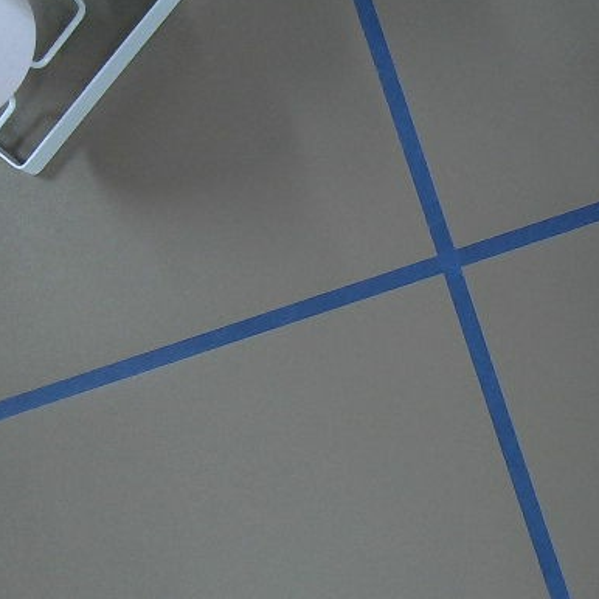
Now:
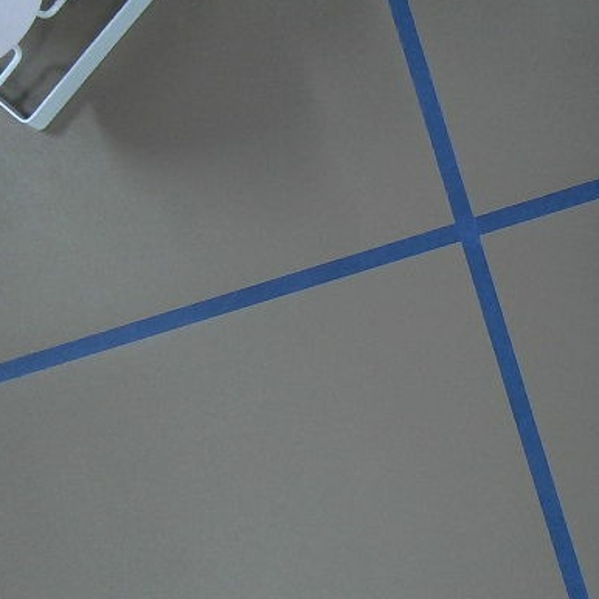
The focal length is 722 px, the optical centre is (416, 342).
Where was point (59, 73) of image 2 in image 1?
[52, 120]
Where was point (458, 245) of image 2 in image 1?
[441, 277]
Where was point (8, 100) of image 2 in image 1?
[3, 146]
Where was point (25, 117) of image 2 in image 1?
[20, 163]
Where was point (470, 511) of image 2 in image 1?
[459, 536]
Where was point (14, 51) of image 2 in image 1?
[9, 102]
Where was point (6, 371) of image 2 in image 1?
[5, 409]
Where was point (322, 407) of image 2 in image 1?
[311, 437]
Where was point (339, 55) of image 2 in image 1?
[321, 96]
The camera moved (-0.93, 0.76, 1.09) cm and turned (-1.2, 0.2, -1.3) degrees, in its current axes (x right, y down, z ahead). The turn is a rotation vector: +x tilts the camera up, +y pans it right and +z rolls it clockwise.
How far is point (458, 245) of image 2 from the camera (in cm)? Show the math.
Same point in image 1: (441, 277)
Lens distortion: small
Corrected for the turn = (441, 277) rotated by (1.2, -0.2, 1.3) degrees = (440, 262)
Parallax in x = 440 − 458 = -18 px
Pixels from centre = 440 − 416 = 24 px
Depth = (focal length × move right − pixels from centre × move ahead) ÷ parallax = (722 × (-0.93) − 24 × 1.09) ÷ (-18) = (-671.46 − 26.16) ÷ (-18) = -697.62 ÷ (-18) = 38.8 cm
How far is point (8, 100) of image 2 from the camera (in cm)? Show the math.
Same point in image 1: (3, 146)
Lens distortion: small
Corrected for the turn = (3, 146) rotated by (1.2, -0.2, 1.3) degrees = (2, 120)
Parallax in y = 120 − 100 = 20 px
Pixels from centre = 120 − 342 = -222 px
Depth = (focal length × move down − pixels from centre × move ahead) ÷ parallax = (722 × 0.76 − (-222) × 1.09) ÷ 20 = (548.72 − (-241.98)) ÷ 20 = 790.7 ÷ 20 = 39.5 cm
